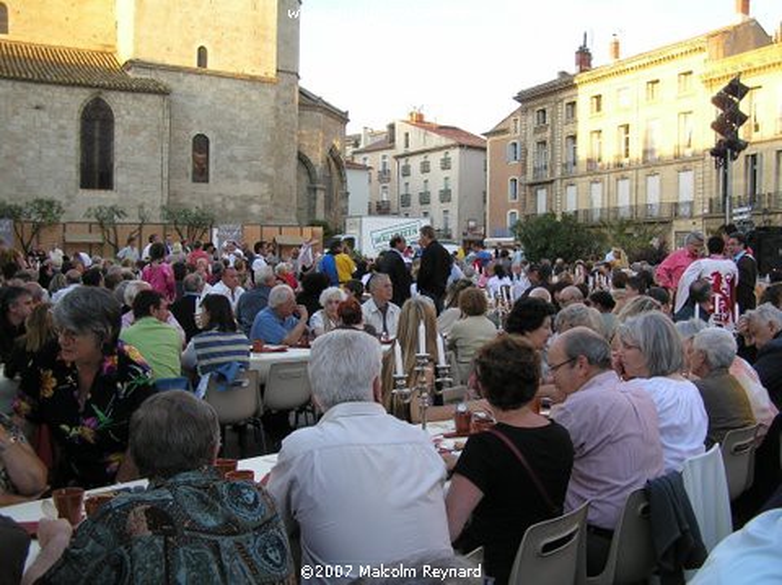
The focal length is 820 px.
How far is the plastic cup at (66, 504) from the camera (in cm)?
271.1
